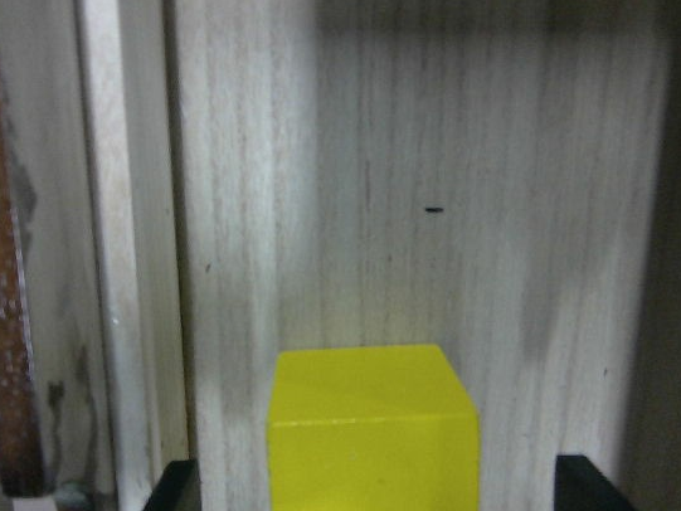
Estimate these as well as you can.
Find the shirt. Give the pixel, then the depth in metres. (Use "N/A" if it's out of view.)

N/A

Can the camera see the block right now? (yes/no)

yes

How much distance separates the camera from the point at (16, 384)? Report lengths in metres.

Around 0.104 metres.

